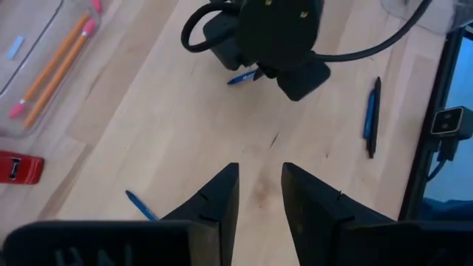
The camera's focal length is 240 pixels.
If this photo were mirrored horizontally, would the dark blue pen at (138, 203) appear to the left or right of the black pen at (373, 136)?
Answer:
Right.
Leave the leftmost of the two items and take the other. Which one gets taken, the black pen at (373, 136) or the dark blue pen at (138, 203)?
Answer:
The black pen.
